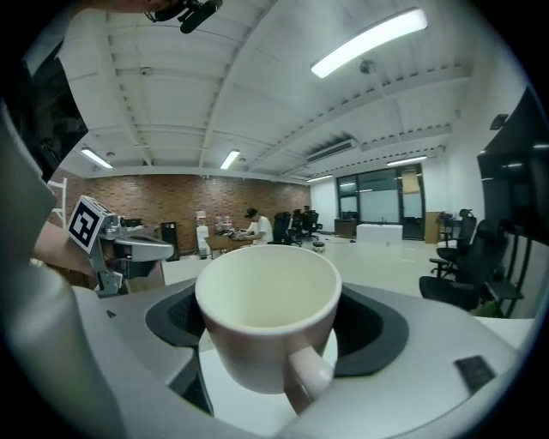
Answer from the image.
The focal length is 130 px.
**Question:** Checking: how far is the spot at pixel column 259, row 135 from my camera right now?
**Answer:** About 2.65 m.

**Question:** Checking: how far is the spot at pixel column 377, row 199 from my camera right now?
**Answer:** About 3.96 m.

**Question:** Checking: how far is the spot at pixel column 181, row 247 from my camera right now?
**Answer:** About 3.37 m.

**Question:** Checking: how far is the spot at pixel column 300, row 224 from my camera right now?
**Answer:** About 4.28 m.

